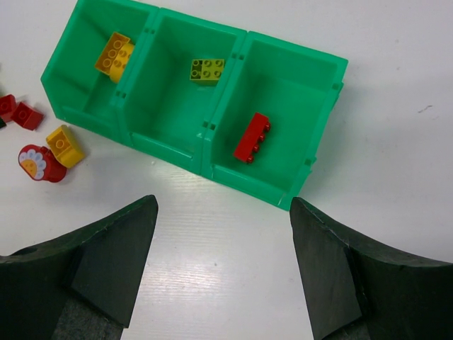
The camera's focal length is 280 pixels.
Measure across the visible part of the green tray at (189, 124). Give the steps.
Physical span ≈ 17.9 cm
Opposite edges: (162, 159), (216, 23)
Span in the image = √((216 - 162)² + (159 - 23)²) = 146 px
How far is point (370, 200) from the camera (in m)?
0.349
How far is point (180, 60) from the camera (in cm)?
40.7
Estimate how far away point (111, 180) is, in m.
0.410
